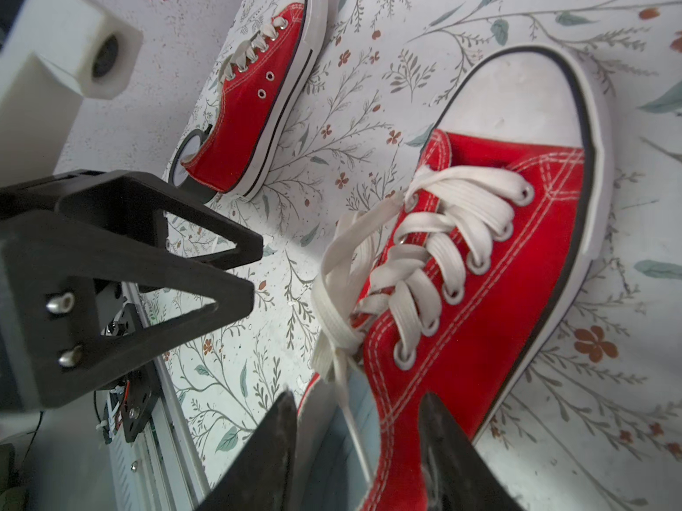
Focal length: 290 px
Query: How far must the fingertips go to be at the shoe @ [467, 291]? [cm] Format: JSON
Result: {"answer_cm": 5.8}
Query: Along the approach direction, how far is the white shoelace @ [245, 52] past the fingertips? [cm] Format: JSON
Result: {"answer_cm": 29.0}
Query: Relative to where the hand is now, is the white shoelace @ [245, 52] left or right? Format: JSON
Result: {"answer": "left"}
